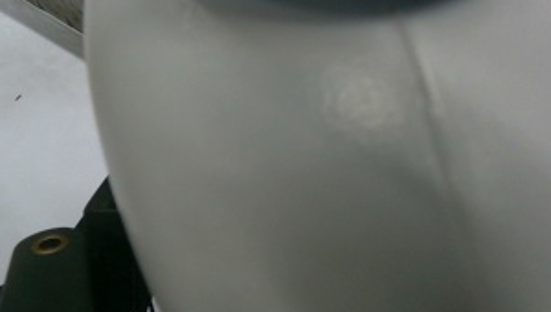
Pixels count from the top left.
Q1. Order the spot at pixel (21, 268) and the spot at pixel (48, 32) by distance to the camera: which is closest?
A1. spot at pixel (21, 268)

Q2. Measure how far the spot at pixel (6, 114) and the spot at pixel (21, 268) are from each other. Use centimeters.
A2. 26.0

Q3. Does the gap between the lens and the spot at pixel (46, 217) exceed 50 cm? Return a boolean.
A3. False

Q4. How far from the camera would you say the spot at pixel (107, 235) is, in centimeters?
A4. 7.3

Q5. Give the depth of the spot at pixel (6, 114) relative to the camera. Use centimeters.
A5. 26.6

